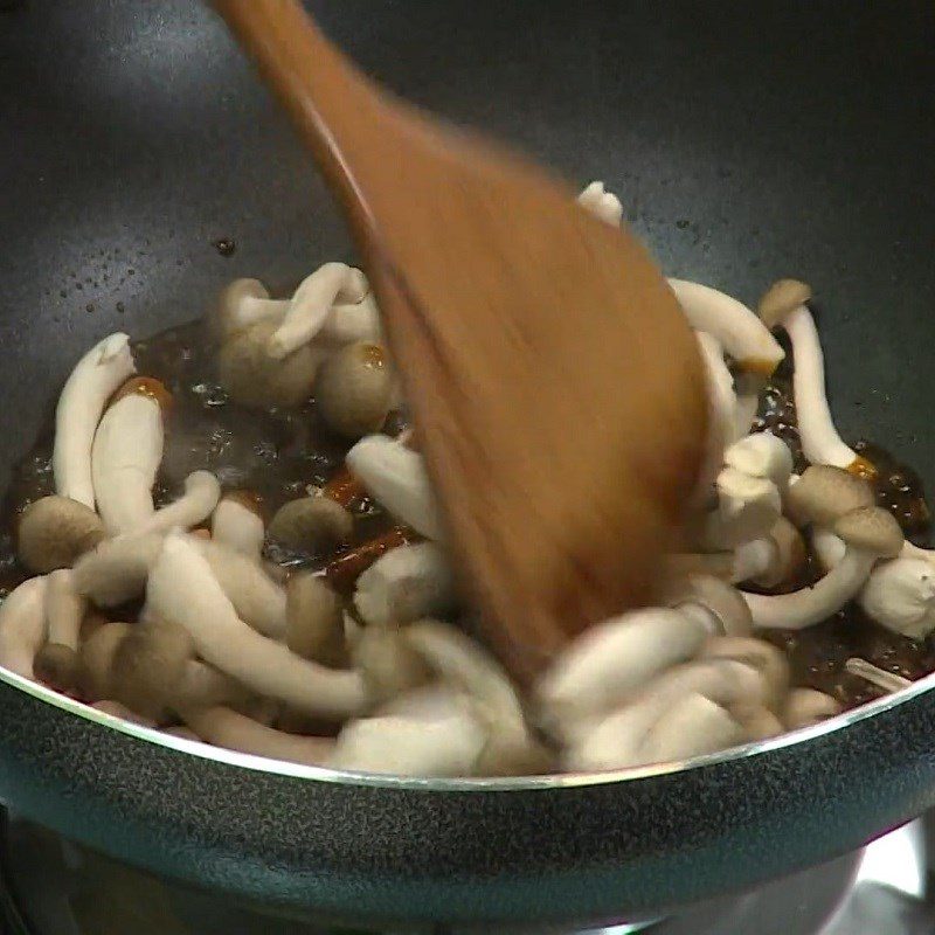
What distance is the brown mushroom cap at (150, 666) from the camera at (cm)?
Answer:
37.6 cm
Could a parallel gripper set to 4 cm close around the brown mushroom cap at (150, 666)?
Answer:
yes
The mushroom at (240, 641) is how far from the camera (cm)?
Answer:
39.1 cm
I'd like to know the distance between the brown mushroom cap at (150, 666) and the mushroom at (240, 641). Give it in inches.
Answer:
0.8 in
